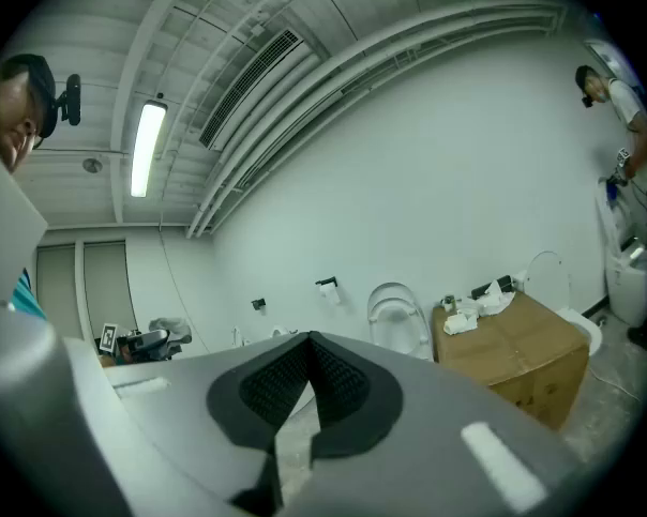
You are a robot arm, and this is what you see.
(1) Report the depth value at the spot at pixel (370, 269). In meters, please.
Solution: roughly 1.268 meters
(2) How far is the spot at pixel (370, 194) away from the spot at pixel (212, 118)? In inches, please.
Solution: roughly 57.9 inches
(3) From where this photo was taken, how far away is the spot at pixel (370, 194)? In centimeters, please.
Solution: roughly 118.7 centimeters
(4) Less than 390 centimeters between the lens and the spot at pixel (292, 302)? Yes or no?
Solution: yes
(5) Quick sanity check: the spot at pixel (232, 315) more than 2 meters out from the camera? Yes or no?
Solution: yes
